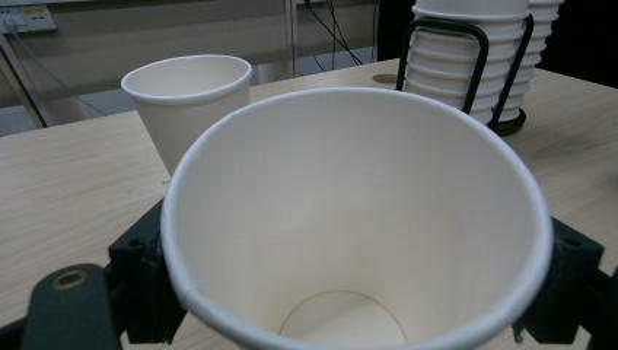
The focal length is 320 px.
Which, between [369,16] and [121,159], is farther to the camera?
[369,16]

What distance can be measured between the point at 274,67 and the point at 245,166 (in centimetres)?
180.4

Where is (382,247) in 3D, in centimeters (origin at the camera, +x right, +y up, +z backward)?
(2.9, -2.9, -12.6)

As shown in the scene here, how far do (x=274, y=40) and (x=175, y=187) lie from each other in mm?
1789

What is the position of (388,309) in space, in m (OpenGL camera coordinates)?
(0.035, -0.059, -0.139)

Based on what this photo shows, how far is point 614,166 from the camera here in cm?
30.2

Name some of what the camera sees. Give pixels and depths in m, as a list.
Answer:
- standing cup (184, 102): 0.191 m
- held cup (350, 219): 0.128 m

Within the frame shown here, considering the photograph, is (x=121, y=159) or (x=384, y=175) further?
(x=121, y=159)

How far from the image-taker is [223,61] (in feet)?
0.82

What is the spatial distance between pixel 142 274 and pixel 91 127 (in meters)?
0.42

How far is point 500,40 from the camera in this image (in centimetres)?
23.7

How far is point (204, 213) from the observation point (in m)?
0.08

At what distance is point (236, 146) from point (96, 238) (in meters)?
0.22

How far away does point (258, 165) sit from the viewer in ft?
0.33

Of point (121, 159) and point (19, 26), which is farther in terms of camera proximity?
point (19, 26)

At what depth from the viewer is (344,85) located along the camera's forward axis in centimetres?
50.3

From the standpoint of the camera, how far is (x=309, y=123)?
102 millimetres

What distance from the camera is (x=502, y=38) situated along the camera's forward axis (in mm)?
237
